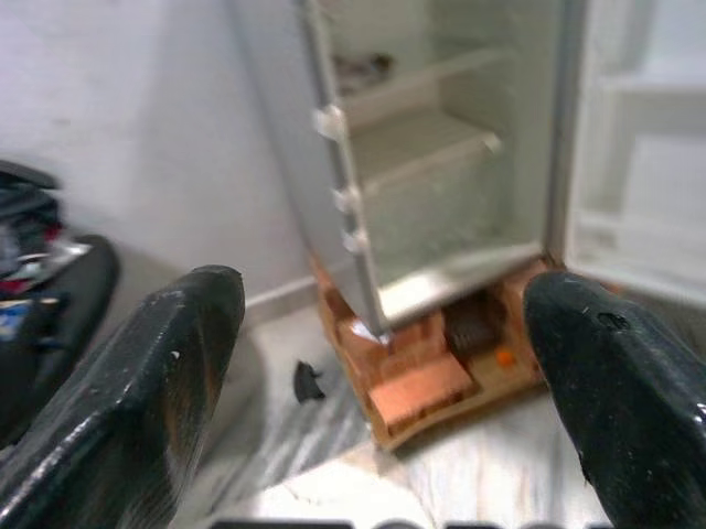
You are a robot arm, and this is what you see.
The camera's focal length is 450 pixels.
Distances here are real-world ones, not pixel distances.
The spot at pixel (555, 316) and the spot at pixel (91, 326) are 86.7 centimetres apart.
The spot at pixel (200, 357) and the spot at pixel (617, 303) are 7.1 centimetres apart.
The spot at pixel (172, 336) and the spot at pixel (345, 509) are 89.0 centimetres apart.
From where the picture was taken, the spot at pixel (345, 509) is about 83.8 centimetres away.
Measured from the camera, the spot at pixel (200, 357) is 7.5 centimetres away.
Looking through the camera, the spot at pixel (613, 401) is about 6.9 centimetres away.
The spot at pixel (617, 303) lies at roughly 7.5 centimetres from the camera.
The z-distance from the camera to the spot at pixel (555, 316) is 8.6 centimetres.
